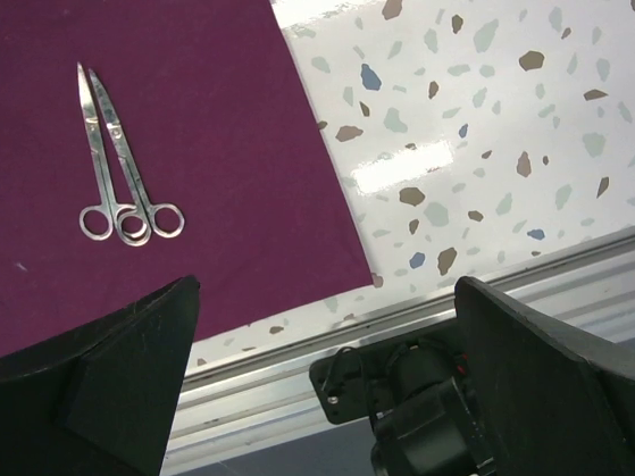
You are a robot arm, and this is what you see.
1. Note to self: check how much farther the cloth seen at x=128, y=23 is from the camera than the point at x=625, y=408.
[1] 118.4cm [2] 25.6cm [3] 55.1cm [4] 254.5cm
[2]
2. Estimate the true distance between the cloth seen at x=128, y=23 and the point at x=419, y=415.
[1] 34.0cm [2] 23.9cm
[1]
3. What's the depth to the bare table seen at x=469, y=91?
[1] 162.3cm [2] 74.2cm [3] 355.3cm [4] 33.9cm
[4]
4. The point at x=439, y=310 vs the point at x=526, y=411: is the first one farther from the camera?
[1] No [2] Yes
[2]
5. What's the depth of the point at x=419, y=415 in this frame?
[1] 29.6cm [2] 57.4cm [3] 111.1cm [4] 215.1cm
[1]
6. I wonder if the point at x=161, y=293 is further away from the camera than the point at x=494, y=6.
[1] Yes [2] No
[2]
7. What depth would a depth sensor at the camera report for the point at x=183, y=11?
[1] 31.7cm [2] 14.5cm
[1]
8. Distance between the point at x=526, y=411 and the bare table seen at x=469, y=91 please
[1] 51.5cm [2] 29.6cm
[2]
